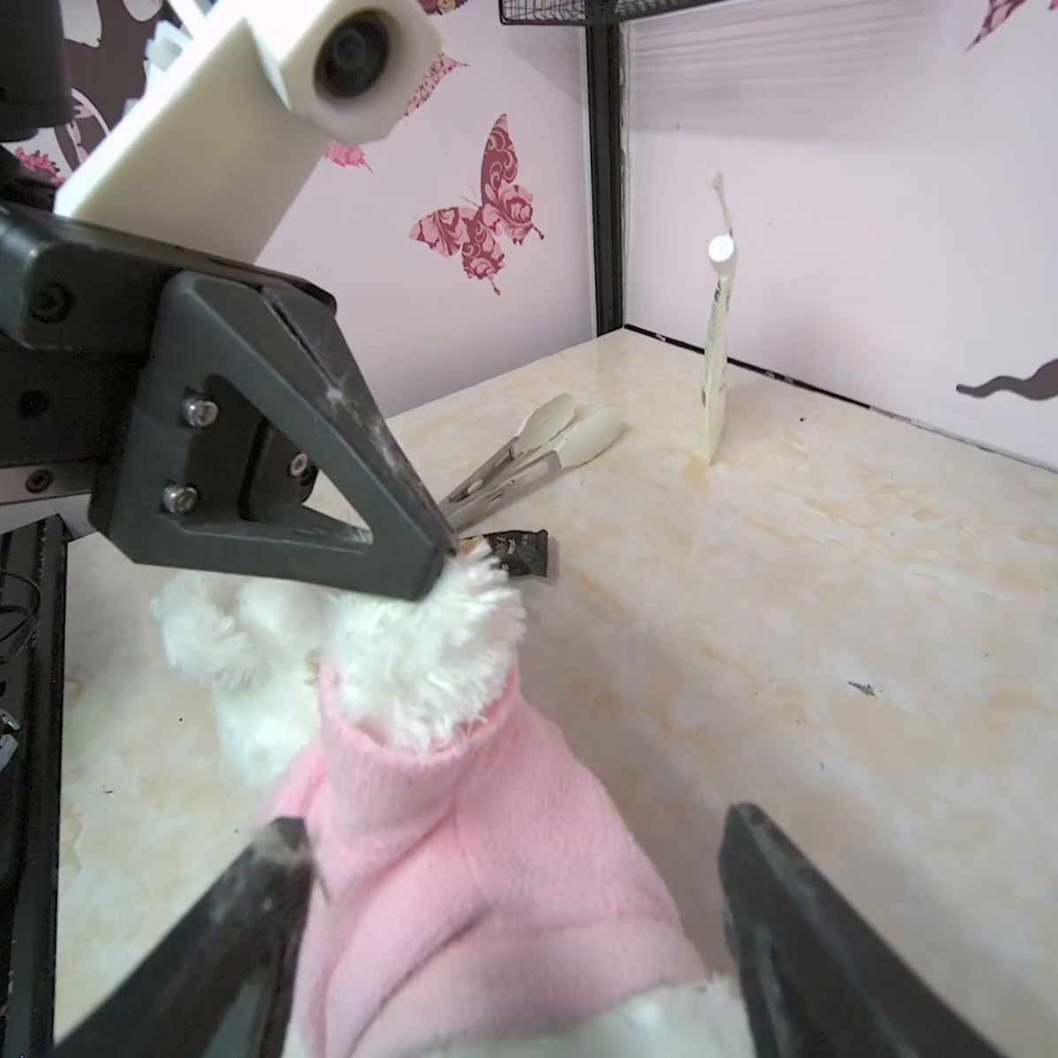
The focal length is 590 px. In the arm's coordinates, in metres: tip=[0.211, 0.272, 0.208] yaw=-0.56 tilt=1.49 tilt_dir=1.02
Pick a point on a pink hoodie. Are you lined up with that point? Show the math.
Pink hoodie: pixel (478, 880)
Where the gripper would land if lowered straight down: (533, 986)
Error right in the picture ≈ -0.011 m
Error up in the picture ≈ 0.017 m
Picture right, in the arm's axes = (cos(yaw), sin(yaw)) = (cos(-0.56), sin(-0.56)) = (0.847, -0.531)
Picture up, in the arm's axes = (-sin(yaw), cos(yaw)) = (0.531, 0.847)
Move = error right · picture right + error up · picture up = -0.011 · (0.847, -0.531) + 0.017 · (0.531, 0.847) = (0.000, 0.020) m
Goal = tip + move = (0.211, 0.272) + (0.000, 0.020) = (0.211, 0.292) m
Distance to move = √(0.000² + 0.020²) = 0.02000 m
Lined up (within 0.02 m)? 0.02000 ≥ 0.02, so no
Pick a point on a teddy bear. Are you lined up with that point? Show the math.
Teddy bear: pixel (425, 659)
Where the gripper would land if lowered straight down: (533, 986)
Error right in the picture ≈ -0.018 m
Error up in the picture ≈ 0.042 m
Picture right, in the arm's axes = (cos(yaw), sin(yaw)) = (cos(-0.56), sin(-0.56)) = (0.847, -0.531)
Picture up, in the arm's axes = (-sin(yaw), cos(yaw)) = (0.531, 0.847)
Move = error right · picture right + error up · picture up = -0.018 · (0.847, -0.531) + 0.042 · (0.531, 0.847) = (0.007, 0.045) m
Goal = tip + move = (0.211, 0.272) + (0.007, 0.045) = (0.218, 0.317) m
Distance to move = √(0.007² + 0.045²) = 0.046 m
Lined up (within 0.02 m)? 0.046 ≥ 0.02, so no
